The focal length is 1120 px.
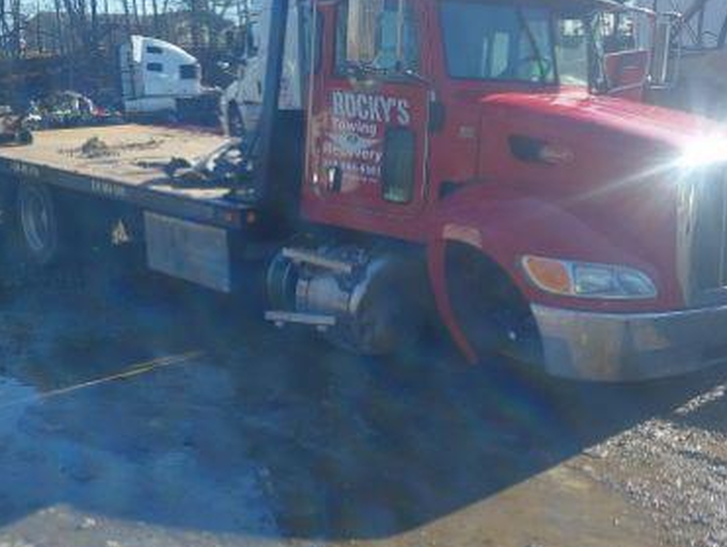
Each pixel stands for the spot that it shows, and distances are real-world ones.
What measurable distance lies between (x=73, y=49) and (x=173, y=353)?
41496mm

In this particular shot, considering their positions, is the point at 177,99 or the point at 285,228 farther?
the point at 177,99

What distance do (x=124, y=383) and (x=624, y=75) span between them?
3.92 metres

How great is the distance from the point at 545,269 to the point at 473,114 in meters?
1.23

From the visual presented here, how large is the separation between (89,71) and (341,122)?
123ft

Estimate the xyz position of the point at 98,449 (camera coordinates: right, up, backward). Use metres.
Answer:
(-1.42, -0.94, -6.11)

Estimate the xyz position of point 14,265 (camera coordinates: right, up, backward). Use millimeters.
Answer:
(-3575, 84, -11532)

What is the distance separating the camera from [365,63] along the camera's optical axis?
6678 millimetres

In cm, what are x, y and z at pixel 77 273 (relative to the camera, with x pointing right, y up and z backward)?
(-282, 0, -1108)

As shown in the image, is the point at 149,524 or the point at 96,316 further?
the point at 96,316

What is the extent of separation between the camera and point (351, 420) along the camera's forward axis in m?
6.61

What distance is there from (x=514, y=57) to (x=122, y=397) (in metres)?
3.25

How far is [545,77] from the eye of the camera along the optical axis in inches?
279

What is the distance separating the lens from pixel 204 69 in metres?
40.6

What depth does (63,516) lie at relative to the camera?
520cm

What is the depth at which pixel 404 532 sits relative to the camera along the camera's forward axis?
503 cm

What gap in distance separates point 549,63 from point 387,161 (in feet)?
4.03

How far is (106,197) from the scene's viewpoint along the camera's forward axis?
9.59m

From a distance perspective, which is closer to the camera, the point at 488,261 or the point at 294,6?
the point at 488,261

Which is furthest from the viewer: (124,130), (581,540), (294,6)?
(124,130)

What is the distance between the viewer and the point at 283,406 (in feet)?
22.5

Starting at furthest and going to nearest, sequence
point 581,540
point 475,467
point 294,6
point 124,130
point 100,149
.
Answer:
point 124,130, point 100,149, point 294,6, point 475,467, point 581,540

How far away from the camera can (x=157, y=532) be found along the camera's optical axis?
501cm
